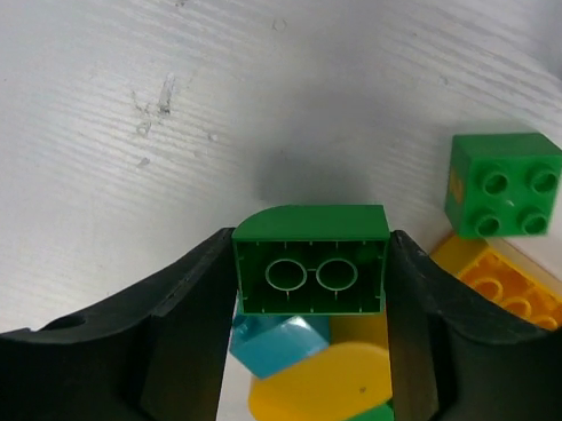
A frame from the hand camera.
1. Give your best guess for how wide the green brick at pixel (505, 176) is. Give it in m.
about 0.034 metres
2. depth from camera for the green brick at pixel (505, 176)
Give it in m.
about 0.138 metres
